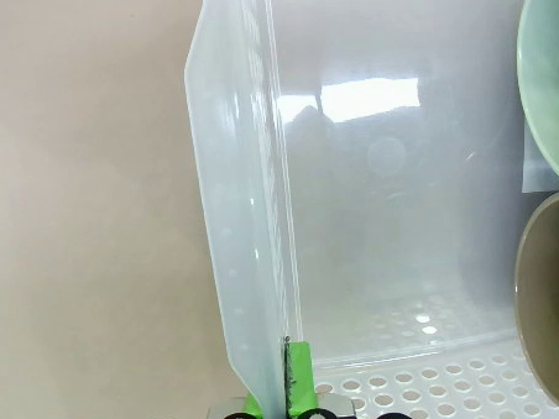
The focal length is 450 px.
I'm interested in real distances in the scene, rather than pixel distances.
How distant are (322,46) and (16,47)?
145 mm

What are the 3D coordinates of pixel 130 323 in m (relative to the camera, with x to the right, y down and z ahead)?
(-0.079, 0.060, 0.222)

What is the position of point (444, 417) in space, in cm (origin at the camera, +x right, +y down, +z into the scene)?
(6.7, 8.3, 15.9)

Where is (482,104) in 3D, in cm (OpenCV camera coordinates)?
(8.9, -4.7, 17.9)

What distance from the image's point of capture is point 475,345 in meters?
0.207

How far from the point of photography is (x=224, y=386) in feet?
0.755

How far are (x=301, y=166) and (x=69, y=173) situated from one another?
111mm

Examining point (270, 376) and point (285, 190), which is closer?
point (270, 376)

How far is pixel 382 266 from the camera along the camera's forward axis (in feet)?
0.636

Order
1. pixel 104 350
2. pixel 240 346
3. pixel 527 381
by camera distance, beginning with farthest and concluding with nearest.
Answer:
pixel 104 350 > pixel 527 381 > pixel 240 346

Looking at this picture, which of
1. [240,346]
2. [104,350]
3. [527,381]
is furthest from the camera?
[104,350]

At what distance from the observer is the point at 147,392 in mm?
236

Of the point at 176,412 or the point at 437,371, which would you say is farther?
the point at 176,412

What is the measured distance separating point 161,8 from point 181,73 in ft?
0.101

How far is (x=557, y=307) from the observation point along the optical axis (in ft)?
0.540

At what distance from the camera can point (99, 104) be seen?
0.189 metres

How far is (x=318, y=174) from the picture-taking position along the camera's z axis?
19.0 centimetres

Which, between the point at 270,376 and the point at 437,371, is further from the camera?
the point at 437,371

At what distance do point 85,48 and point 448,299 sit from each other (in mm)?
207

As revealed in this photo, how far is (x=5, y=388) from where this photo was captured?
247 millimetres

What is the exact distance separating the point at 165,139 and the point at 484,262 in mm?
160

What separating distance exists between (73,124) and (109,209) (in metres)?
0.044

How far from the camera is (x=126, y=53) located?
0.597 ft
